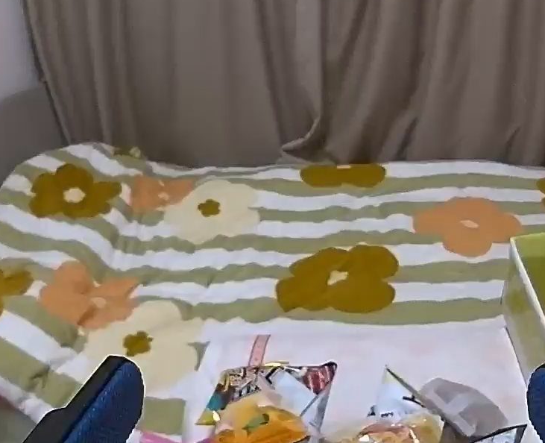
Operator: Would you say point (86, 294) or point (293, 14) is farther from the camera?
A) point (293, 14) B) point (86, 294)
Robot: A) point (293, 14)
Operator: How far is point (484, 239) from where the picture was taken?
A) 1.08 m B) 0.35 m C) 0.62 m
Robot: A) 1.08 m
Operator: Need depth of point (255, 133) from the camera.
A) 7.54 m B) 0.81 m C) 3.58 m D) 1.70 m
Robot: D) 1.70 m
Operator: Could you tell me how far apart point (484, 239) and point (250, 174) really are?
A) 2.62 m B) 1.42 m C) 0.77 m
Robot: C) 0.77 m
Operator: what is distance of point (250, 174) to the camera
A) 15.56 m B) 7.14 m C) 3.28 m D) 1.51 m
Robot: D) 1.51 m
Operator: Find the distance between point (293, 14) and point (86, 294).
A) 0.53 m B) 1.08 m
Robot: B) 1.08 m
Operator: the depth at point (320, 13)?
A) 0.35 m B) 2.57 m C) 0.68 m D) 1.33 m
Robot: D) 1.33 m
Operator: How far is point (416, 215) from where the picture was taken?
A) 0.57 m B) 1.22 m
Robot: B) 1.22 m
